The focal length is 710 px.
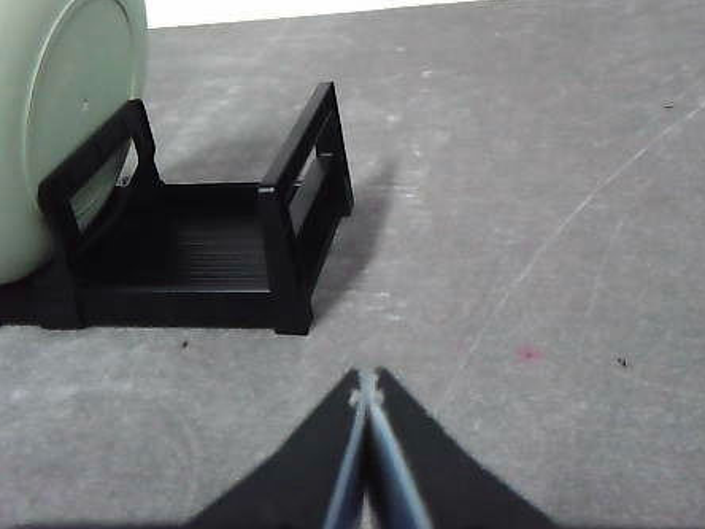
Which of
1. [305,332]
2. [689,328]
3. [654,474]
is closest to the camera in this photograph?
[654,474]

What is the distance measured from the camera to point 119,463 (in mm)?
289

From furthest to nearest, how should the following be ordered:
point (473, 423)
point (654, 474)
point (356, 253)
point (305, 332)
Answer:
point (356, 253) > point (305, 332) > point (473, 423) > point (654, 474)

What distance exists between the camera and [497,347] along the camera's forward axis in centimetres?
31.2

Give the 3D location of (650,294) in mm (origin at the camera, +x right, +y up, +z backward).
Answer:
(136, -14, -326)

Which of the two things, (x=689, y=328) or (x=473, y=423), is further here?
(x=689, y=328)

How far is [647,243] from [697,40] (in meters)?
0.296

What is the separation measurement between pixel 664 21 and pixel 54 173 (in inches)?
20.48

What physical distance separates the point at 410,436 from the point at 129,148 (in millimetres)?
375

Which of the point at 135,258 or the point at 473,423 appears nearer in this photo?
the point at 473,423

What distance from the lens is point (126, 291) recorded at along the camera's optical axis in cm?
35.2

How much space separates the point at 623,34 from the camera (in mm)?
599

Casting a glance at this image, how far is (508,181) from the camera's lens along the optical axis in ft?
1.399

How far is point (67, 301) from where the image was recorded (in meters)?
0.358

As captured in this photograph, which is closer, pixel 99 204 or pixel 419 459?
pixel 419 459

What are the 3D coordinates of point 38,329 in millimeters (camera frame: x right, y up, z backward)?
(-159, -33, -370)

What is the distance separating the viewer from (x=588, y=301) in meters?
0.328

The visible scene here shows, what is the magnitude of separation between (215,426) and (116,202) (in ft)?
0.547

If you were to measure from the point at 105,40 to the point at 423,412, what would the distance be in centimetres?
30.9

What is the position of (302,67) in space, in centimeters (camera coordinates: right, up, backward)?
(-4.5, 17.7, -63.9)

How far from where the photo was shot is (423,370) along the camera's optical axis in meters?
0.307

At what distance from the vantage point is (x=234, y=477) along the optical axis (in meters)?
0.275

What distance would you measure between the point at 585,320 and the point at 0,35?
0.266 m
